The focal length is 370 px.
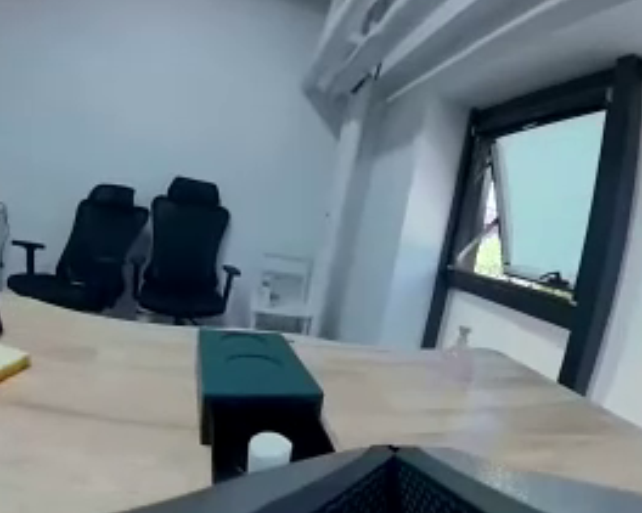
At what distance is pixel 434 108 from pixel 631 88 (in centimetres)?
99.9

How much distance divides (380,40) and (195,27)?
1.53 meters

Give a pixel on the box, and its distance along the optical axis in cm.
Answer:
(249, 370), 50.1 cm

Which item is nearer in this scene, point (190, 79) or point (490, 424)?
point (490, 424)

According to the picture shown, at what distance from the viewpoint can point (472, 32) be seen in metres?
1.45

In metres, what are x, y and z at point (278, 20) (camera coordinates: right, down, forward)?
(-0.379, -1.788, 2.586)

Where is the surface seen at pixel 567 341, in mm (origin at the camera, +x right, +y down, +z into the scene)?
(790, 278, 996)

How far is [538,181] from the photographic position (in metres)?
1.52

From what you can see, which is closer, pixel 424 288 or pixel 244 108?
pixel 424 288

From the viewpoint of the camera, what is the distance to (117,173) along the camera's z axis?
2.43m

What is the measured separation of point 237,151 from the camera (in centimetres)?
263.0

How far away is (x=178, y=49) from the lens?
2.44 meters

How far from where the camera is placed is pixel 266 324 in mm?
2842

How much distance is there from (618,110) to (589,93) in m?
0.21

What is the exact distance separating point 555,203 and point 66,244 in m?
2.78

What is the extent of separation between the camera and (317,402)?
0.46 meters

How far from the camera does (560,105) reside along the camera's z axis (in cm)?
122.5
